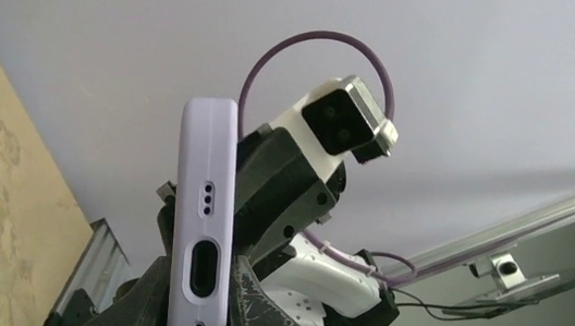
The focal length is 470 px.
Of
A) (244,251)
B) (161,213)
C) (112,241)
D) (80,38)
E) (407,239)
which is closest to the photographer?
(244,251)

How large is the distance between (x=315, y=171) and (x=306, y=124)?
1.30 inches

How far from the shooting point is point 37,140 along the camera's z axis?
0.665m

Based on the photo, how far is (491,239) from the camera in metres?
0.864

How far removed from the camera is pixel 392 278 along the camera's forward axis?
846mm

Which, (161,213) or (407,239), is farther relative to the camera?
(407,239)

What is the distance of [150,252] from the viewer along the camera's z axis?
811 mm

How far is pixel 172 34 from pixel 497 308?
0.650 m

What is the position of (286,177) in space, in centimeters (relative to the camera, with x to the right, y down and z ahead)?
(-0.1, 1.0, 31.1)

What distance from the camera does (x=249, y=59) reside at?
0.732 m

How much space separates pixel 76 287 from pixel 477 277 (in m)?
0.707

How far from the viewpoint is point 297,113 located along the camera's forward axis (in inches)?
13.05

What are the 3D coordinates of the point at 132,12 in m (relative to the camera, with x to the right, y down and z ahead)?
(-0.233, -0.225, 0.686)

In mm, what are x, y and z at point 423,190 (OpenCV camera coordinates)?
(230, 48, 843)

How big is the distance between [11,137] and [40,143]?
78mm

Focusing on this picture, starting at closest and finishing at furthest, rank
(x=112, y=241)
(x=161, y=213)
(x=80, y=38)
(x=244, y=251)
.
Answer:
1. (x=244, y=251)
2. (x=161, y=213)
3. (x=80, y=38)
4. (x=112, y=241)

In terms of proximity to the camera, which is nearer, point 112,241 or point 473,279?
point 112,241

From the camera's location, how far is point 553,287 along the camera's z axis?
0.749 metres

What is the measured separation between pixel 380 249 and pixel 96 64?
0.580 meters

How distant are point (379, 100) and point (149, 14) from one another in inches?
15.08

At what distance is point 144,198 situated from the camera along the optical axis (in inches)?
30.65

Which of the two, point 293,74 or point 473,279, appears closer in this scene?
point 293,74

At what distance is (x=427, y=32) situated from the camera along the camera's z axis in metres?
0.760
